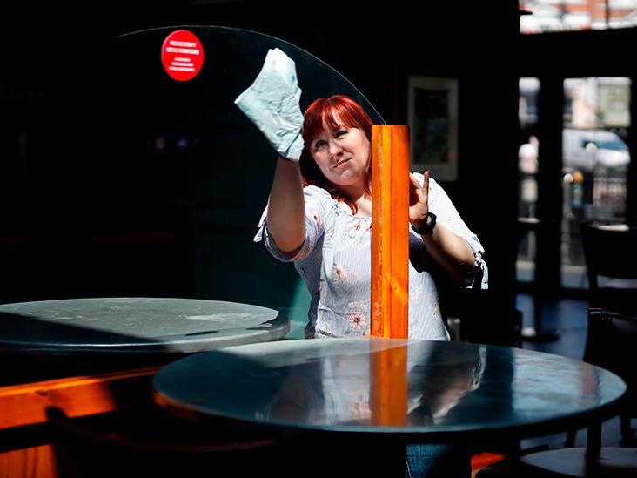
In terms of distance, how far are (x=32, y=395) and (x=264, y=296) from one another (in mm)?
1109

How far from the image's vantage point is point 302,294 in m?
2.95

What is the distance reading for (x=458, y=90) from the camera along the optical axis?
5.49 meters

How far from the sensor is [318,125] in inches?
101

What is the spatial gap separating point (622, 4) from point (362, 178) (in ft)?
21.2

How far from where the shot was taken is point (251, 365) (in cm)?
199

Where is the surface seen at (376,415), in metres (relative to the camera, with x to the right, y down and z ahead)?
(0.09, 0.28, 1.61)

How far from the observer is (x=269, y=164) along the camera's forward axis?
385cm

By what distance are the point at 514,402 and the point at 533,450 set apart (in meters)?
2.53

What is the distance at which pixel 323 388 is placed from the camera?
1797mm

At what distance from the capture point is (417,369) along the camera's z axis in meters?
1.97

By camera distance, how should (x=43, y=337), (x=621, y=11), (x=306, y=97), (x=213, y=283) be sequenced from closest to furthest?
(x=43, y=337), (x=306, y=97), (x=213, y=283), (x=621, y=11)

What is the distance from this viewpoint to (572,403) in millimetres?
1693

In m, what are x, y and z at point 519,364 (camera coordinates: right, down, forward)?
(0.41, 0.25, 2.03)

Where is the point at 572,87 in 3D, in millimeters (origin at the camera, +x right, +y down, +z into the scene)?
(2701, -1612, 10633)

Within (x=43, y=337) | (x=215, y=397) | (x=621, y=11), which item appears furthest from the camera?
(x=621, y=11)

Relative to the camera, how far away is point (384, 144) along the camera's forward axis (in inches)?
100.0

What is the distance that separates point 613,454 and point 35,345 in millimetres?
1346

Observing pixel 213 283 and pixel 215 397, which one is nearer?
pixel 215 397

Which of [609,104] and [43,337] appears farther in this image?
[609,104]

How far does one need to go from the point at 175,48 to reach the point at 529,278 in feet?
25.0

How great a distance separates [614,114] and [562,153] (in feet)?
2.23

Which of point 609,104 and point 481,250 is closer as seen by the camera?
point 481,250
